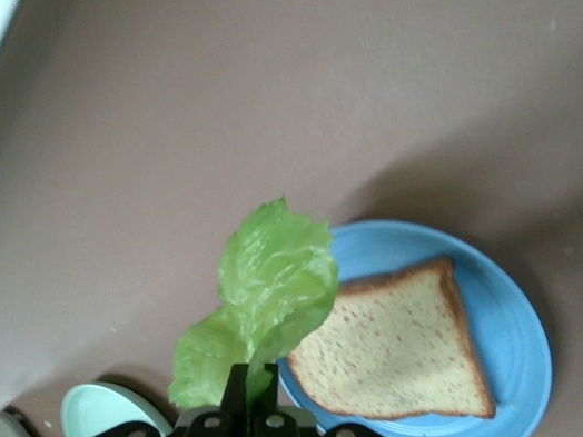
Question: How far into the scene is the leaf located at column 266, row 298, counting from the camera?
Answer: Approximately 6.7 in.

Question: In terms of distance to the camera, which is greater: the spot at column 582, row 25 or the spot at column 385, row 37?
Answer: The spot at column 385, row 37.

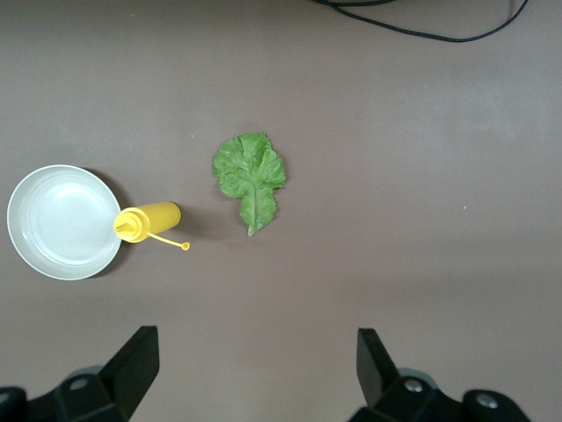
Question: How far into the scene is the beige plate located at column 61, row 222, counting from the camera?
Answer: Approximately 23.3 in.

Question: In terms of distance to the camera, which is greater: the yellow squeeze bottle located at column 147, row 221 or the green lettuce leaf located at column 250, row 176?
Answer: The green lettuce leaf.

